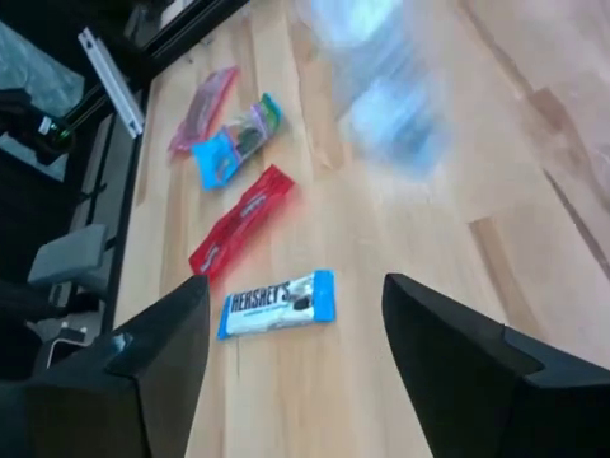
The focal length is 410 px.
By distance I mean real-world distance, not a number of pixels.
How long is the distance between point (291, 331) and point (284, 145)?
0.527 feet

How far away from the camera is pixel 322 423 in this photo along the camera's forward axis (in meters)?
0.230

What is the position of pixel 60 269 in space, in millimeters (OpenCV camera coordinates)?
(-495, 81, 795)

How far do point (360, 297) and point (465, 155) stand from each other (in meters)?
0.104

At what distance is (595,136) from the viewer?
0.218m

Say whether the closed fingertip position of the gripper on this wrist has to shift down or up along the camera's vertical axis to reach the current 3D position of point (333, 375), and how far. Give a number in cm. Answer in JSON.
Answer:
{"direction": "down", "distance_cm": 6.6}

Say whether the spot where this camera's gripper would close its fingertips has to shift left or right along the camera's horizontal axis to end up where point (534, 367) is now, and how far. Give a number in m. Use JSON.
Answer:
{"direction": "right", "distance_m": 0.034}

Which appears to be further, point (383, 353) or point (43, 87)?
point (43, 87)

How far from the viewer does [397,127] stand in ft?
0.958

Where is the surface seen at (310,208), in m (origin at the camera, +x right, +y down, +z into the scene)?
(0.003, -0.015, 0.304)

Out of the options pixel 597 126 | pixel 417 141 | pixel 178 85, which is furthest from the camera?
pixel 178 85

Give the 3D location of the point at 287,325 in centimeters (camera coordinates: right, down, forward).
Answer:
(-1.1, 6.1, 26.4)

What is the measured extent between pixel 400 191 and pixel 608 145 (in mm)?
104

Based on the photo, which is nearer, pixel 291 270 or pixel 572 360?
pixel 572 360

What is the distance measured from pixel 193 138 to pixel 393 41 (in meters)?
0.220

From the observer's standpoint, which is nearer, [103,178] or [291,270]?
[291,270]

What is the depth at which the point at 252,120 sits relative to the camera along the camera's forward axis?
0.385 m

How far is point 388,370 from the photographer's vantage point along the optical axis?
8.79 inches

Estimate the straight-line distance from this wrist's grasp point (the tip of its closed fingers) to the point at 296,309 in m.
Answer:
0.152

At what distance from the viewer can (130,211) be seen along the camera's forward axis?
1.481 ft

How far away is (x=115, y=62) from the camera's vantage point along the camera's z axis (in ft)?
1.802

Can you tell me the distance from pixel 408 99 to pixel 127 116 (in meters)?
0.386

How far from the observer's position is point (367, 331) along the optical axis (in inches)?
9.41

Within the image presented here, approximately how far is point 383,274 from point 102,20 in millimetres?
508

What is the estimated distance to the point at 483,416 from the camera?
0.070 m

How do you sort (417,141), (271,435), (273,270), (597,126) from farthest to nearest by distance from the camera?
(273,270), (417,141), (271,435), (597,126)

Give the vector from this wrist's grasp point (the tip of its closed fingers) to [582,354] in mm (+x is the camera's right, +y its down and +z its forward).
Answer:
(115, 35, 73)
